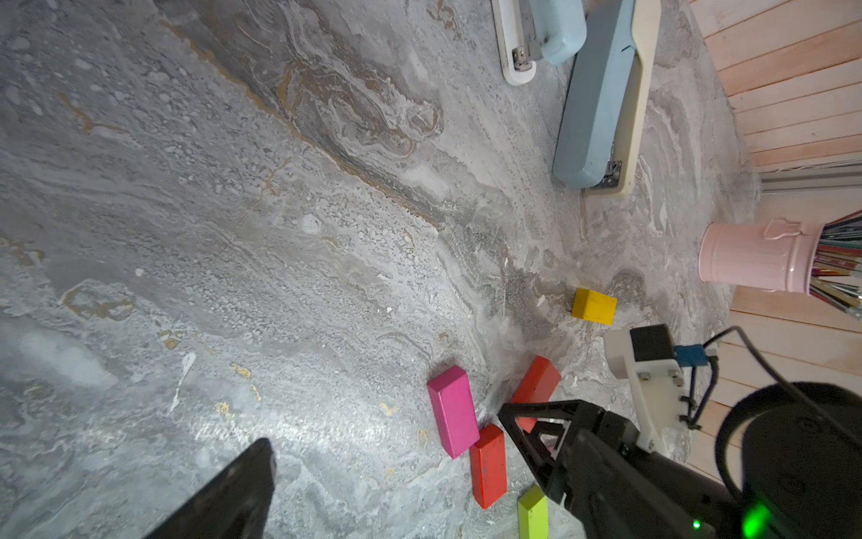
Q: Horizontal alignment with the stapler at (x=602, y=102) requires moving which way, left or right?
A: Looks like right.
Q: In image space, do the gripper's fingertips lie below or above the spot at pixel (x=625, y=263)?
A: In the picture, the gripper's fingertips are below the spot at pixel (x=625, y=263).
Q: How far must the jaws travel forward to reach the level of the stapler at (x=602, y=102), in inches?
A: Around 8.0 inches forward.
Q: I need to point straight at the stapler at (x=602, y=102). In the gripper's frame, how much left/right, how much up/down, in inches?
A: Move 5.5 inches right and 3.7 inches up.
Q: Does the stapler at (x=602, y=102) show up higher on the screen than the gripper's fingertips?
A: Yes.
